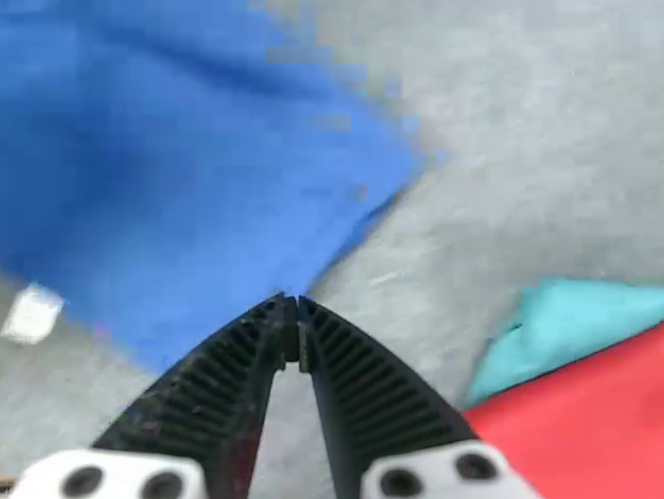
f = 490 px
From the camera's point of view, which is nearer: the point at [225, 336] or the point at [34, 87]?
A) the point at [225, 336]
B) the point at [34, 87]
A
From the camera's point of view, which is nearer: the point at [173, 493] or the point at [11, 363]?
A) the point at [11, 363]
B) the point at [173, 493]
B
If you stretched a string from the point at [11, 363] straight to the point at [13, 302], how long would it be?
A) 34 millimetres
B) 22 millimetres
A
